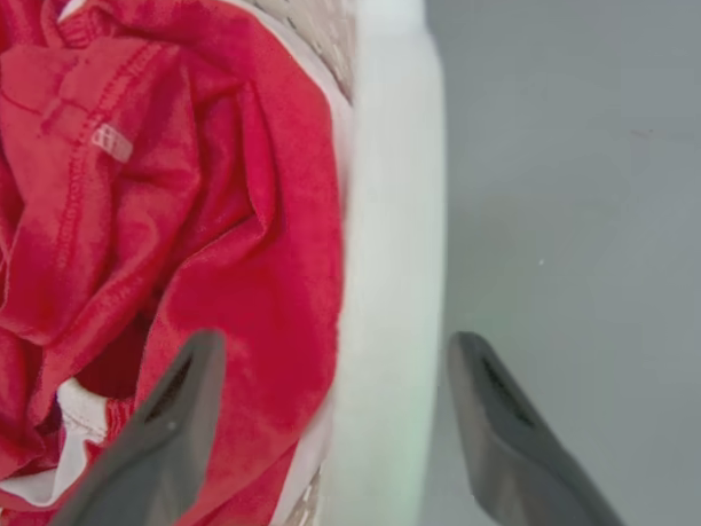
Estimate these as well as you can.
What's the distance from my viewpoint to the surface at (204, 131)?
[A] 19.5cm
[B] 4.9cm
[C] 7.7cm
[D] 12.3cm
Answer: [A]
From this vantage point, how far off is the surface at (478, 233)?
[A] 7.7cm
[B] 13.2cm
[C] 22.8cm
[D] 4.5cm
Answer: [C]
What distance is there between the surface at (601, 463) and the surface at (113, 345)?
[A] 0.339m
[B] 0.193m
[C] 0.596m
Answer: [B]
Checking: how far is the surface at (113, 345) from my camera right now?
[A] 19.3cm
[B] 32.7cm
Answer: [A]
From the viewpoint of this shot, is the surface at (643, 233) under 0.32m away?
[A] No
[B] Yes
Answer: [B]
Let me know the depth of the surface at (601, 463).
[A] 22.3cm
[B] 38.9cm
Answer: [A]
